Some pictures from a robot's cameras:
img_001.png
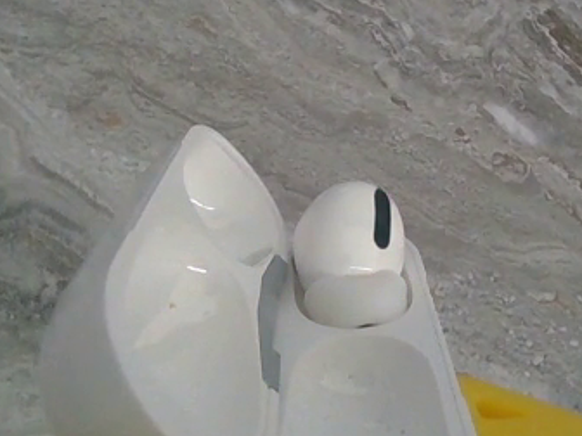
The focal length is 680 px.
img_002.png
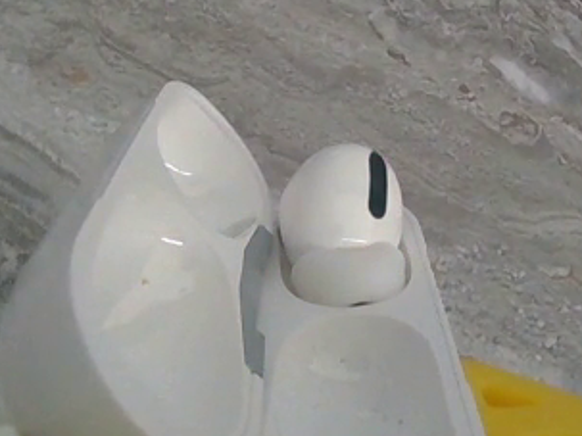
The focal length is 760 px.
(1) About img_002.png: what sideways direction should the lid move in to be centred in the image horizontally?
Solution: Right.
